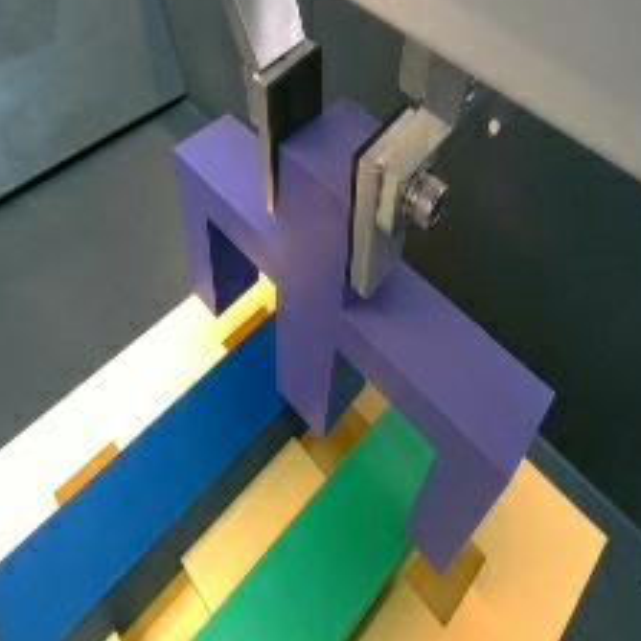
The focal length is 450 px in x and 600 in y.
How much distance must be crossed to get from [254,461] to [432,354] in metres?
0.103

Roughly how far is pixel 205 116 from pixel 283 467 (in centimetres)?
34.0

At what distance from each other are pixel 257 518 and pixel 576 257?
0.206m

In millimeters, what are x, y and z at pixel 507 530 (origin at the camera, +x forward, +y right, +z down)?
(213, 88, 74)

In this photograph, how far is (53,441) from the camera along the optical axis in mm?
226

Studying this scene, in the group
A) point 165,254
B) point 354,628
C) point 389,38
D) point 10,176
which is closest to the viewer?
point 354,628

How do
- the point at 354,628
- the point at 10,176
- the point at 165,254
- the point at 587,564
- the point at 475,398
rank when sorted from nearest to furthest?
the point at 475,398 → the point at 354,628 → the point at 587,564 → the point at 165,254 → the point at 10,176

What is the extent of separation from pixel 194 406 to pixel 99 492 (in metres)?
0.048

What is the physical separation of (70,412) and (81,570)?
3.33 inches

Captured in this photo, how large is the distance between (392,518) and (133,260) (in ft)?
0.903

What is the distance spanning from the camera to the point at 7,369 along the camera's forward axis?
310 millimetres

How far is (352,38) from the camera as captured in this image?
0.316 meters

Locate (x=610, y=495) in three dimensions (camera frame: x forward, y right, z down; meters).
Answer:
(0.276, 0.177, 0.080)

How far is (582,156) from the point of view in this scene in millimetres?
242

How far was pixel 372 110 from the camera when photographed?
324mm

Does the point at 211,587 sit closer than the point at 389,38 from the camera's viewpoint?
Yes

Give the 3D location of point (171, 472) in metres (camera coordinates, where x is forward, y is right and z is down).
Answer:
(0.191, -0.065, 0.049)

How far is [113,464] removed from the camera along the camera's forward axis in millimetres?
192

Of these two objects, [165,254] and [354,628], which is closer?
[354,628]

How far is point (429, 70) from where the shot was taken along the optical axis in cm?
10.7

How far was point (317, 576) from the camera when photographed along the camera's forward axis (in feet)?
0.571

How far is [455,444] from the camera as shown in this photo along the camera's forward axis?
0.453ft
